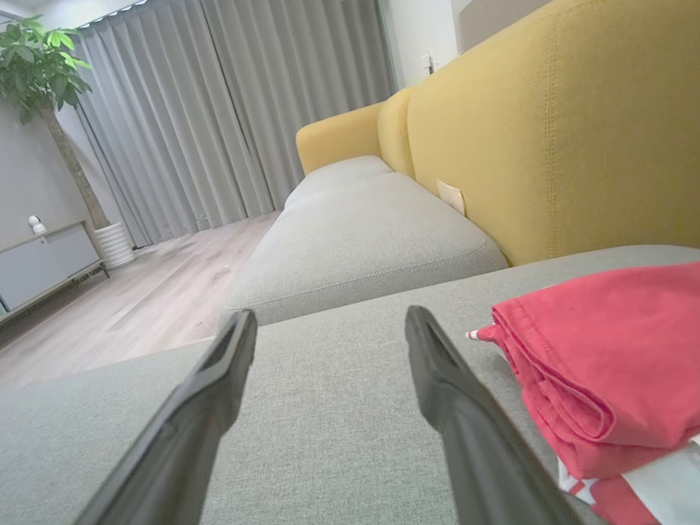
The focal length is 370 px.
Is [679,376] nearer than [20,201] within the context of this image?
Yes

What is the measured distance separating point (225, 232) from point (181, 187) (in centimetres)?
86.8

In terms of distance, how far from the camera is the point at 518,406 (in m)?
0.247

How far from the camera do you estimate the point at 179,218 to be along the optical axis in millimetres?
3910

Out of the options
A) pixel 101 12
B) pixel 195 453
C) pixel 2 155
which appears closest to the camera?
pixel 195 453

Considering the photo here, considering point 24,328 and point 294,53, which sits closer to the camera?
point 24,328

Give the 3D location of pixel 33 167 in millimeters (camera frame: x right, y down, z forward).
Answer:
(-2546, -774, 2823)

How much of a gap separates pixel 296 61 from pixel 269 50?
26.1 centimetres

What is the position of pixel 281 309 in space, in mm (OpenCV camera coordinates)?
(-125, 86, 665)

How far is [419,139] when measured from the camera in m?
1.402

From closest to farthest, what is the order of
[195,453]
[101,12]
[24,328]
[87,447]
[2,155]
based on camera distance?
[195,453] → [87,447] → [24,328] → [2,155] → [101,12]

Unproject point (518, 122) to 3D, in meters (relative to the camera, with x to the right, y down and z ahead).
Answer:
(0.251, -0.209, 0.583)

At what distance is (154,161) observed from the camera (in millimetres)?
3715

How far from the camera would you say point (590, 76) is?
19.76 inches

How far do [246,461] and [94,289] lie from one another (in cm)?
305.0

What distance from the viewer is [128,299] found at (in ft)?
7.042

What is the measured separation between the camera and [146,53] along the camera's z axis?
3.415 metres

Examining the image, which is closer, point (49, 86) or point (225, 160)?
point (49, 86)

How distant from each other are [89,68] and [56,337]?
2.820 m

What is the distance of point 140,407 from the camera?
34.9 cm

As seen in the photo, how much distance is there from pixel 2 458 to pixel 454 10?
2.000m

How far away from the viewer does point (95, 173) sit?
11.867 ft

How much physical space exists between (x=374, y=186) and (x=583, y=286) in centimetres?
115.7
